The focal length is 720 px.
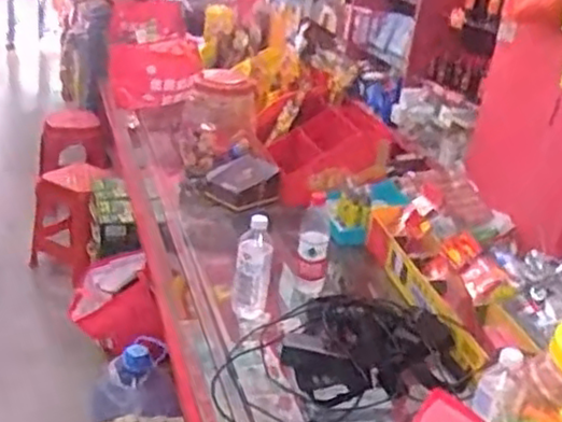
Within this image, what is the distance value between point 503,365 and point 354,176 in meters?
0.941

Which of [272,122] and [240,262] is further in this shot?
[272,122]

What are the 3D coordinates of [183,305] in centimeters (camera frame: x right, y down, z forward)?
(-25.0, 24.2, 183.3)

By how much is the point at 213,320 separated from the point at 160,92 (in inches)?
41.95

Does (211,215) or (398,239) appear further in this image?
(211,215)

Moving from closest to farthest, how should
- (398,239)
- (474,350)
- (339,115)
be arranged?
(474,350) < (398,239) < (339,115)

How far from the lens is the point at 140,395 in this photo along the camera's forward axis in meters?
1.848

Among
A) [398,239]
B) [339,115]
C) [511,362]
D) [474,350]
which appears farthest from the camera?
[339,115]

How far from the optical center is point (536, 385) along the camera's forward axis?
3.188 feet

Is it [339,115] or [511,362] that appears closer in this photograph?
[511,362]

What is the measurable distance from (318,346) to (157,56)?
1462mm

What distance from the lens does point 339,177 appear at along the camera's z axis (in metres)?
1.975

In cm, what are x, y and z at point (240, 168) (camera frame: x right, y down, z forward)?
(-11.3, -11.6, 200.6)

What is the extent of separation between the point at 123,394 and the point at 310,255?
690 mm

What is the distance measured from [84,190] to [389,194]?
1.221 meters

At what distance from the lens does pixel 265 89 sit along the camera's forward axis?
8.186ft

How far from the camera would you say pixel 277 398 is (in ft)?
5.000

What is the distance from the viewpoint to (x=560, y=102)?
2.623 meters

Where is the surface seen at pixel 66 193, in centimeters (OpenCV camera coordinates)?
(-83.3, -6.8, 278.1)

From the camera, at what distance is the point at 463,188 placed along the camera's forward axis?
2.837 meters

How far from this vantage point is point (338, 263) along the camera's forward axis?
1937mm

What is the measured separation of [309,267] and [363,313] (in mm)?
184

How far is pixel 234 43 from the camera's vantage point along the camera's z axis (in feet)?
9.022
